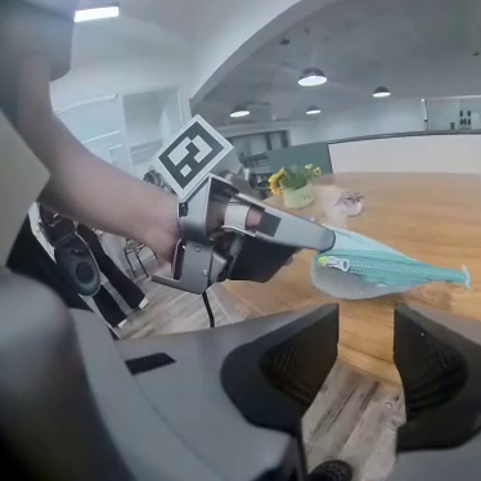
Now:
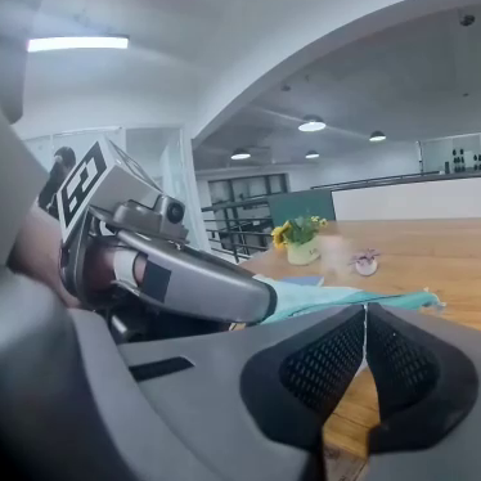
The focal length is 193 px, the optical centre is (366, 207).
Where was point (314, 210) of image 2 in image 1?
[309, 159]
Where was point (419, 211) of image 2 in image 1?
[412, 165]
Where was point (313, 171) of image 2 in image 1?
[314, 127]
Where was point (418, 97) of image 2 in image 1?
[426, 53]
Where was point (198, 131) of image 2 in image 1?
[196, 90]
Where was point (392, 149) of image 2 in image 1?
[397, 107]
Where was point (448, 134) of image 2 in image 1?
[455, 94]
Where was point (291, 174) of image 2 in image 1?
[292, 130]
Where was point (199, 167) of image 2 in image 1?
hidden
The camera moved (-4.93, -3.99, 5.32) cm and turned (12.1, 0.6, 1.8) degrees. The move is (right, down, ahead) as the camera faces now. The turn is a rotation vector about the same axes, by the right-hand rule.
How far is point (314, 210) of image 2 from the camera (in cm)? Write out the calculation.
Same point in image 1: (309, 159)
Lens distortion: small
Without the rotation = (309, 159) rotated by (-12.1, -0.6, -1.8) degrees = (308, 202)
Disparity in y = 202 - 210 = -8 px, too small to triangulate
Depth: about 140.5 cm
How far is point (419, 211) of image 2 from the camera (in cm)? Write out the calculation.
Same point in image 1: (412, 165)
Lens distortion: small
Without the rotation = (412, 165) rotated by (-12.1, -0.6, -1.8) degrees = (408, 205)
Disparity in x = 408 - 419 = -11 px
Pixels from centre = 408 - 366 = 42 px
Depth = (focal length * move right - pixels from centre * move ahead) / disparity = (193 * (-4.93) - 42 * 5.32) / (-11) = (-951.49 - 223.44) / (-11) = -1174.93 / (-11) = 106.8 cm
